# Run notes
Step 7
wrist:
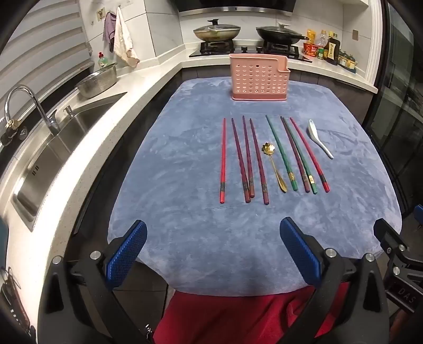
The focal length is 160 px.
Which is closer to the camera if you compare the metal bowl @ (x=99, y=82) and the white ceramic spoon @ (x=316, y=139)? The white ceramic spoon
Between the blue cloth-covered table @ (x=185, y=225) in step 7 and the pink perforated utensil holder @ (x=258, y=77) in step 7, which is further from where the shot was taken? The pink perforated utensil holder
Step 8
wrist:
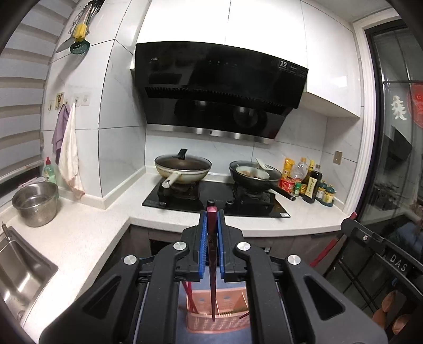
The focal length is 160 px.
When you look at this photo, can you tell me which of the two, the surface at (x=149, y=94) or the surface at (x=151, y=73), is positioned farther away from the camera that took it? The surface at (x=149, y=94)
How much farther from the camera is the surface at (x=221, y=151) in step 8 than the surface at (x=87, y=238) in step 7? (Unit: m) 0.899 m
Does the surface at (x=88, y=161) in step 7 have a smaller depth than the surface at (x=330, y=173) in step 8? Yes
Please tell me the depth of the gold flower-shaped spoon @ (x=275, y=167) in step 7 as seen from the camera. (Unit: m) About 0.307 m
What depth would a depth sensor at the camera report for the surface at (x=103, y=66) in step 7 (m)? About 0.682 m
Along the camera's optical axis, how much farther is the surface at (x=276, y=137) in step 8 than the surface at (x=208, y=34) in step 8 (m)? About 0.558 m
